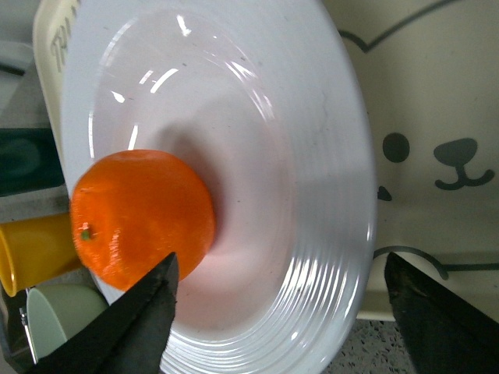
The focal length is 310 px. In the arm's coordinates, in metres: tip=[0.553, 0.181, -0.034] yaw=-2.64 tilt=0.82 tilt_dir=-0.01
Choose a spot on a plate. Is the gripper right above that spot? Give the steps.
Plate: pixel (242, 89)
Going straight down, the gripper lands at: (301, 248)
Offset right in the picture ~ -0.046 m
Offset up in the picture ~ 0.062 m
Picture right, in the arm's axes = (cos(yaw), sin(yaw)) = (cos(-2.64), sin(-2.64)) = (-0.877, -0.481)
Picture up, in the arm's axes = (-sin(yaw), cos(yaw)) = (0.481, -0.877)
Move = offset right * picture right + offset up * picture up = -0.046 * (-0.877, -0.481) + 0.062 * (0.481, -0.877) = (0.070, -0.032) m
Goal = tip + move = (0.553, 0.181) + (0.070, -0.032) = (0.623, 0.149) m
Length of the move = sqrt(0.070**2 + (-0.032)**2) = 0.077 m
Lined up (within 0.02 m)? 0.077 >= 0.02, so no
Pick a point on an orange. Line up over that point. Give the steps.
Orange: pixel (143, 206)
Going straight down, the gripper lands at: (301, 248)
Offset right in the picture ~ -0.065 m
Offset up in the picture ~ 0.008 m
Picture right, in the arm's axes = (cos(yaw), sin(yaw)) = (cos(-2.64), sin(-2.64)) = (-0.877, -0.481)
Picture up, in the arm's axes = (-sin(yaw), cos(yaw)) = (0.481, -0.877)
Move = offset right * picture right + offset up * picture up = -0.065 * (-0.877, -0.481) + 0.008 * (0.481, -0.877) = (0.061, 0.024) m
Goal = tip + move = (0.553, 0.181) + (0.061, 0.024) = (0.614, 0.205) m
Length of the move = sqrt(0.061**2 + 0.024**2) = 0.066 m
Lined up before moving (within 0.02 m)? 0.066 >= 0.02, so no
